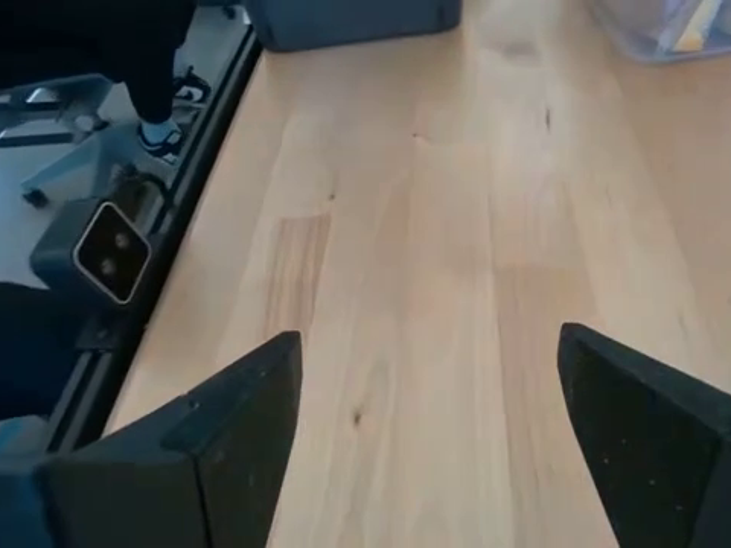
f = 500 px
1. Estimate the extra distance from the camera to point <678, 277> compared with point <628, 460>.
15.3 cm
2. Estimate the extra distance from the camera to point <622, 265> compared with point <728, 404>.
17.3 cm
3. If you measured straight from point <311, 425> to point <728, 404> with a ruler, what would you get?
17.4 cm
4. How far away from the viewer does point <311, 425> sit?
21.8 cm
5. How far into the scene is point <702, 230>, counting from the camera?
24.7 cm
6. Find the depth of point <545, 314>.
23.3 cm
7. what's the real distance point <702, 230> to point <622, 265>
4.8 cm
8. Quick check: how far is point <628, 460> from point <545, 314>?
15.9 cm
